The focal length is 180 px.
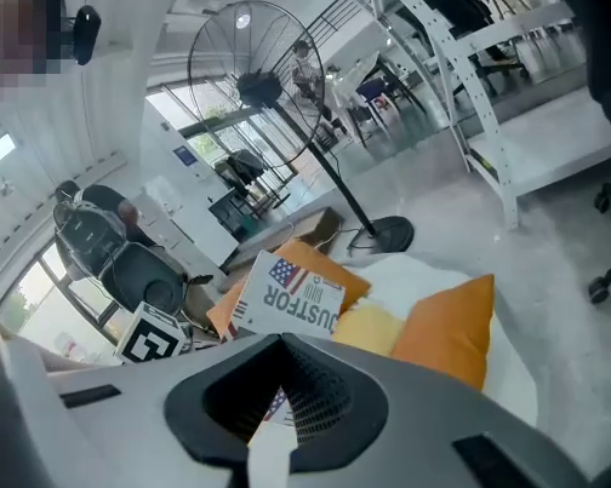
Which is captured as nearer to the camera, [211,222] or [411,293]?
[411,293]

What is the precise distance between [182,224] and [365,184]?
7.954 feet

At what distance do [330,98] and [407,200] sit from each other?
1.448 m

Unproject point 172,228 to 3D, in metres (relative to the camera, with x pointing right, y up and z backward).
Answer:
(-1.839, 0.222, -2.153)

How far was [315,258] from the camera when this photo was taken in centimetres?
68.6

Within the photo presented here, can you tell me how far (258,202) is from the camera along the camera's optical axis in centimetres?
389.5

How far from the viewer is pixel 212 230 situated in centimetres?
258.7

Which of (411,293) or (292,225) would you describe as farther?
(292,225)

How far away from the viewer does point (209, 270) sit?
234.3 cm

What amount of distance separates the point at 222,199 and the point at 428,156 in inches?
118.17

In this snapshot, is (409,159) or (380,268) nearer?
(380,268)

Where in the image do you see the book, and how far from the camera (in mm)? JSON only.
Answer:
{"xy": [289, 291], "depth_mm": 280}

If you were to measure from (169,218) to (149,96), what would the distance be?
365.0cm

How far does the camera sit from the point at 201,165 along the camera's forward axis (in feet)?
10.050

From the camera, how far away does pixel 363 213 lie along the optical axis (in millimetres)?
1005

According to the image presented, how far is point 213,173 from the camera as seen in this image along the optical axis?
10.523 feet

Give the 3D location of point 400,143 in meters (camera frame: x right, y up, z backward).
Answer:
(0.726, 0.743, -1.213)

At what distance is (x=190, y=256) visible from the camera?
2226 millimetres
